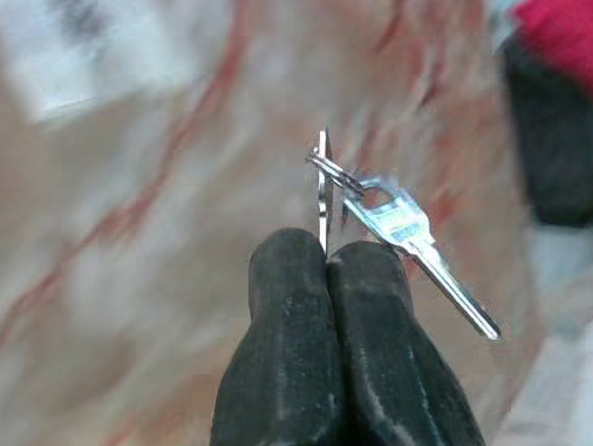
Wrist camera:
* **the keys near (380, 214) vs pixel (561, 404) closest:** The keys near (380, 214)
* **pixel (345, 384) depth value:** 62 mm
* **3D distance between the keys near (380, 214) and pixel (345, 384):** 72 mm
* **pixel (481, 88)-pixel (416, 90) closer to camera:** Pixel (416, 90)
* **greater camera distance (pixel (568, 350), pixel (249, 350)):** Pixel (568, 350)
